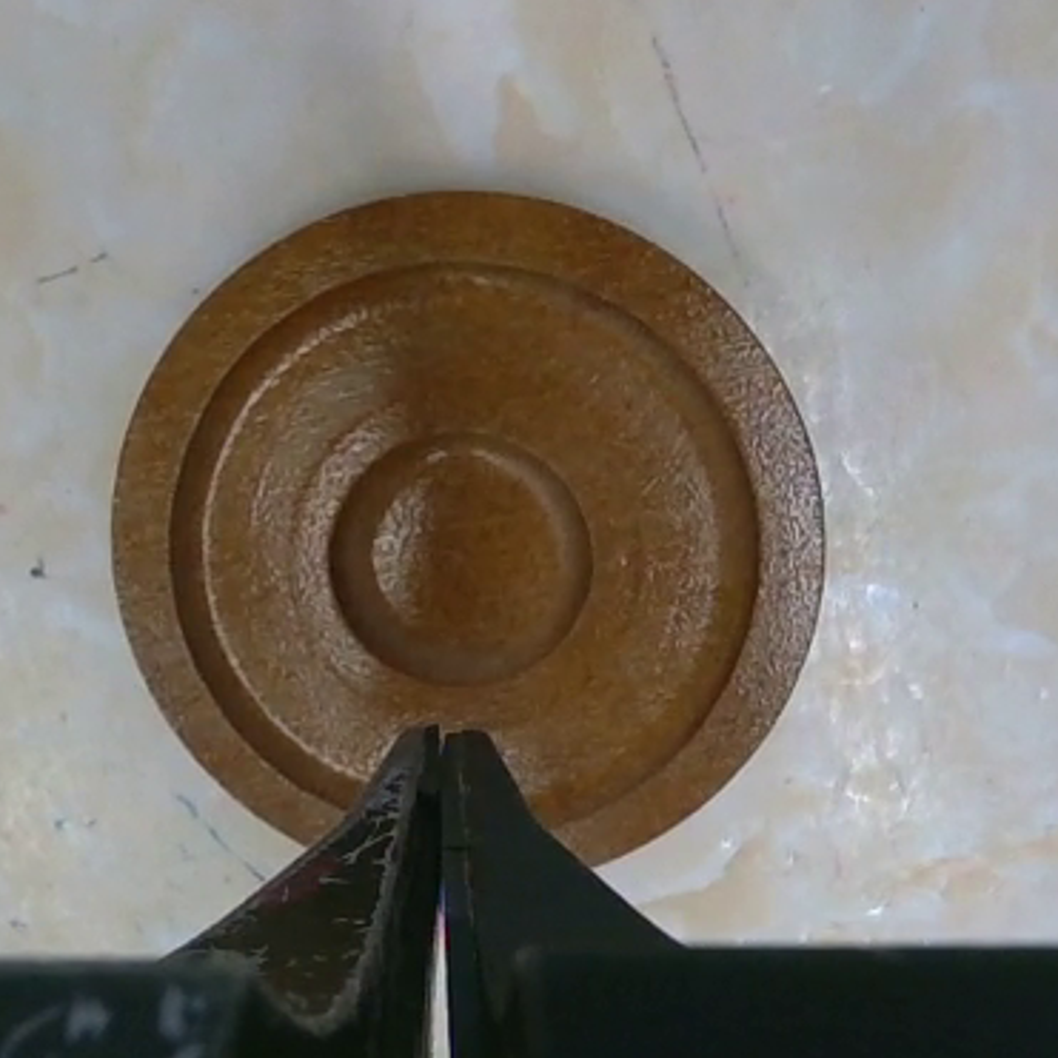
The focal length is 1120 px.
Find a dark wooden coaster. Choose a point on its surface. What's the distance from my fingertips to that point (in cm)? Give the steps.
Where the fingertips would meet: at (445, 745), depth ≈ 14.9 cm
Dark wooden coaster: at (463, 469), depth ≈ 17.4 cm
Ahead = object depth − fingertip depth = 17.4 − 14.9 = 2.5 cm
Right of the fingertips ≈ 0.2 cm
Down from the fingertips ≈ -3.9 cm
Total distance = √(ahead² + right² + down²) = √(2.5² + 0.2² + (-3.9)²) = 4.6 cm
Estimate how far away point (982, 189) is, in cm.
16.4
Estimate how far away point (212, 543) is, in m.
0.176
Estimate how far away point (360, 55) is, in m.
0.163
